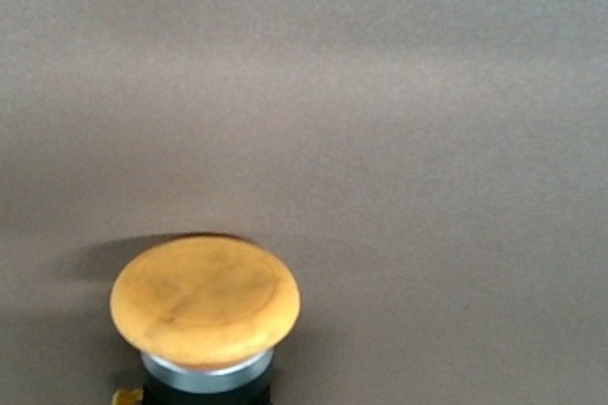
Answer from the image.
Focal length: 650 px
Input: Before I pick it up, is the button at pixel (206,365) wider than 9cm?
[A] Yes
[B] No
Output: B
